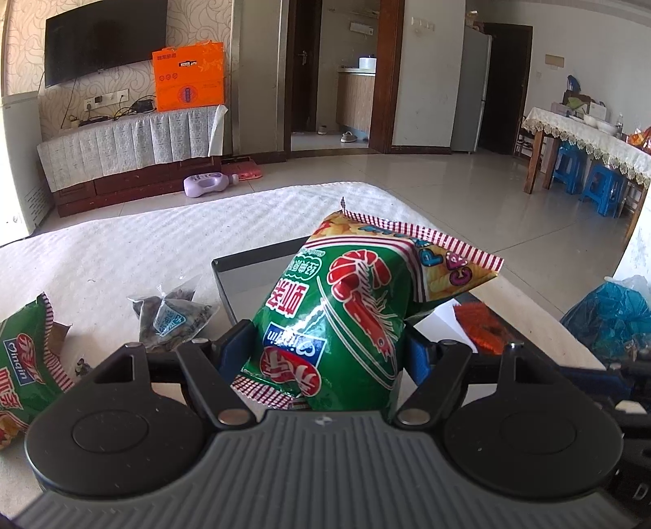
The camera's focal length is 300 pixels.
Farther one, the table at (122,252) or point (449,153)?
point (449,153)
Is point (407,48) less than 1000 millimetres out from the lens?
no
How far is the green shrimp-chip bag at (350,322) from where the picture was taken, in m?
0.107 metres
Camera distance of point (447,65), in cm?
239.6 centimetres
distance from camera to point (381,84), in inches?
94.5 inches
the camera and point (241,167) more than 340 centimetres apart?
no
